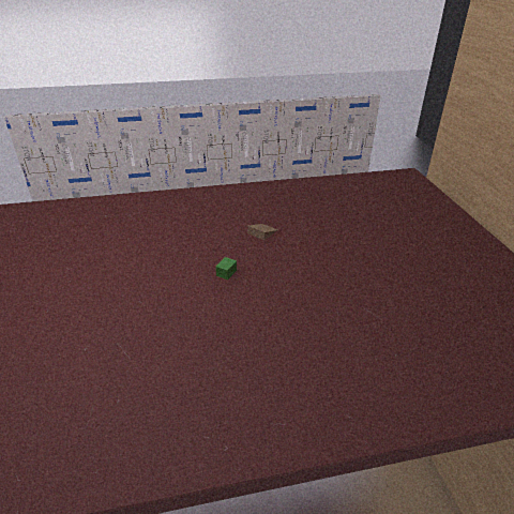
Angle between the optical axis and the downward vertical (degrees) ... 54°
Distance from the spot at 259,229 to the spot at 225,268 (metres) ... 0.15 m
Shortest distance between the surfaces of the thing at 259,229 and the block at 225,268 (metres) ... 0.11 m
